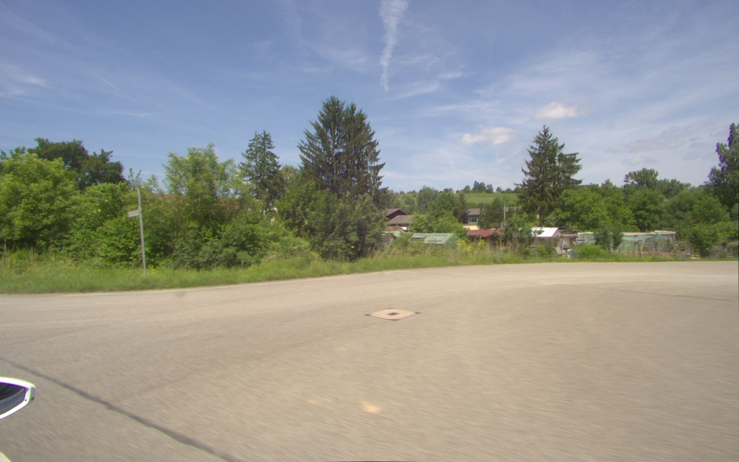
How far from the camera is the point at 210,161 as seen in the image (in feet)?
57.1

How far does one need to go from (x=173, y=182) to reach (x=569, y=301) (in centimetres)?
1532

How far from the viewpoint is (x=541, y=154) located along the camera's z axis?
62.9 metres

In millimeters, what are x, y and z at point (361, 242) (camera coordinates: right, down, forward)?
(-415, 187, 17760)

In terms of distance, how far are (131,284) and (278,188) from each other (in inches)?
2723

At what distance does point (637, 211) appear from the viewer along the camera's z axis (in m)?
78.1

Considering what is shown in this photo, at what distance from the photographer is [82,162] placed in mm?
54924

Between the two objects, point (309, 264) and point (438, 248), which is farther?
point (438, 248)

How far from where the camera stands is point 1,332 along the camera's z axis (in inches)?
234

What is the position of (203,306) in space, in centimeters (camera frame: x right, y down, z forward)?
(-358, 141, 811)

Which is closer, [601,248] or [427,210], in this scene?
[601,248]

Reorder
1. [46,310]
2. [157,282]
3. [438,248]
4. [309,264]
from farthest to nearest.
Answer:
[438,248] → [309,264] → [157,282] → [46,310]

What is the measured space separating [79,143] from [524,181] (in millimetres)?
68378

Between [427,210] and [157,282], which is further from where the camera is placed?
[427,210]

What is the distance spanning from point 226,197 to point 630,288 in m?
15.5

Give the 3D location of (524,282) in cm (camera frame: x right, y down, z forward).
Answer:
(487, 135, 1192)

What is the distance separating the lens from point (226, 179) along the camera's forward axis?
17667 millimetres

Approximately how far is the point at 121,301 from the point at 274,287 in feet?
12.5

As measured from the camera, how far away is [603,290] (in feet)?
32.8

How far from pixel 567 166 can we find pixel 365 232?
57.5 meters

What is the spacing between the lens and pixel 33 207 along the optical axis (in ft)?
57.3

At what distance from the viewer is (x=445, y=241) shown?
23.0 m

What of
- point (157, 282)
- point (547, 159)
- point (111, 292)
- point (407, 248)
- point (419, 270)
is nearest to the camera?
point (111, 292)
